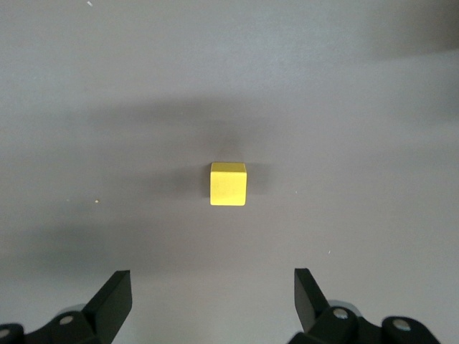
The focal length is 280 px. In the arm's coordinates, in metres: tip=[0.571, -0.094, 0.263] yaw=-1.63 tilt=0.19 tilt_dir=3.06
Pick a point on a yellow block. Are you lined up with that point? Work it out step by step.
Yellow block: pixel (228, 175)
Where the gripper would land: (222, 159)
Gap right in the image ≈ 0.009 m
Gap up in the image ≈ -0.012 m
Image right, in the arm's axes = (cos(yaw), sin(yaw)) = (cos(-1.63), sin(-1.63)) = (-0.059, -0.998)
Image up, in the arm's axes = (-sin(yaw), cos(yaw)) = (0.998, -0.059)
Move = gap right × image right + gap up × image up = 0.009 × (-0.059, -0.998) + (-0.012) × (0.998, -0.059) = (-0.013, -0.008) m
Target = tip + move = (0.571, -0.094) + (-0.013, -0.008) = (0.558, -0.102) m
Distance to move = √((-0.013)² + (-0.008)²) = 0.015 m
Lined up (within 0.02 m)? 0.015 < 0.02, so yes
